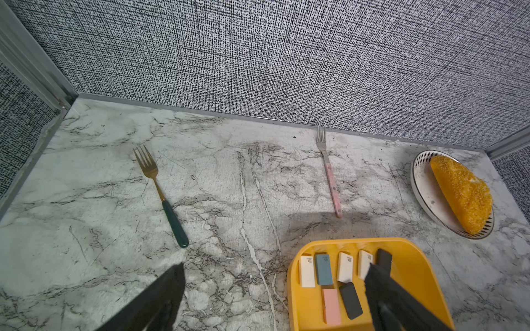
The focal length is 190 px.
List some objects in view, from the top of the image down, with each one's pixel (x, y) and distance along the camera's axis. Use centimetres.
fork with pink handle: [320, 137]; 45.4 cm
fork with green handle: [148, 166]; 33.7 cm
white plate: [426, 188]; 44.2 cm
black domino block: [383, 258]; 33.4 cm
white domino block: [345, 266]; 32.3 cm
white domino block: [306, 266]; 30.8 cm
blue domino block: [323, 266]; 31.5 cm
yellow tray: [411, 268]; 33.5 cm
pink domino block: [331, 312]; 29.1 cm

